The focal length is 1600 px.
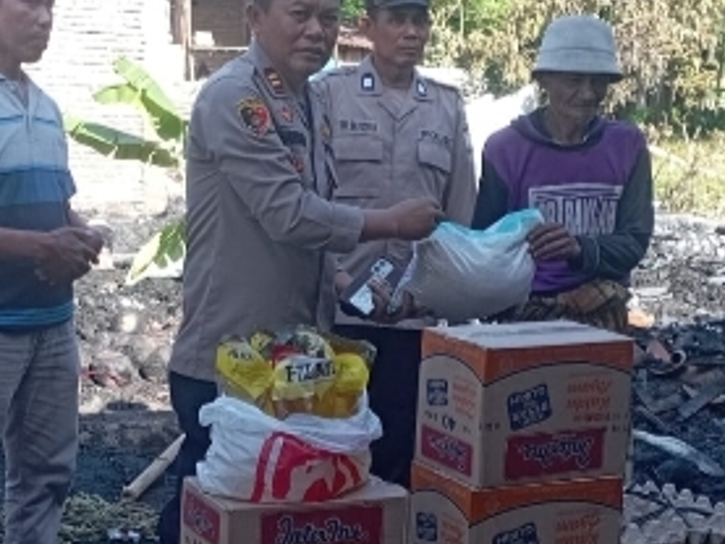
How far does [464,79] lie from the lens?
2200 cm

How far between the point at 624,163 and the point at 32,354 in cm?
181

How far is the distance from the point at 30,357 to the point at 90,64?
13.3 metres

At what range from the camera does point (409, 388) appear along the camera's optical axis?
448 centimetres

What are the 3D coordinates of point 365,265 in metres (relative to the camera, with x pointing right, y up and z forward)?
(0.01, 0.02, 4.49)

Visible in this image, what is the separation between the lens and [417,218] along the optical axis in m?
3.82

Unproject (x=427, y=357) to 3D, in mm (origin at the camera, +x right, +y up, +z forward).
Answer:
(137, -178, 3347)

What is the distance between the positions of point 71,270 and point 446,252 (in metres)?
0.95

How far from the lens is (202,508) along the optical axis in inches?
118

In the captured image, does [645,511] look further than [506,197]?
No

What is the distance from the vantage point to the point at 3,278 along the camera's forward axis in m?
4.06

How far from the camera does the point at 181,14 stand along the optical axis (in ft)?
78.6

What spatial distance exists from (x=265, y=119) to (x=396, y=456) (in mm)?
1162

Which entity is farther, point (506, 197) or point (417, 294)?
point (506, 197)

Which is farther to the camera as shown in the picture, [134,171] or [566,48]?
[134,171]

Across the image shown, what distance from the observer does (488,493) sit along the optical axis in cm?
315

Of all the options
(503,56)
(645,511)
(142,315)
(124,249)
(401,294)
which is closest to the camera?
(645,511)

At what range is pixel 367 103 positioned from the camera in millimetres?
4536

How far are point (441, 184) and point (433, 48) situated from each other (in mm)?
21288

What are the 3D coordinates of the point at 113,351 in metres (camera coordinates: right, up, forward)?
(-1.44, -0.46, 9.23)

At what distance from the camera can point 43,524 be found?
4.40 meters

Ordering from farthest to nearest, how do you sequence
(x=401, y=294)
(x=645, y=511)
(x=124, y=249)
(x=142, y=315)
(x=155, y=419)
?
(x=124, y=249) → (x=142, y=315) → (x=155, y=419) → (x=401, y=294) → (x=645, y=511)

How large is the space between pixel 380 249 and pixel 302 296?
553mm
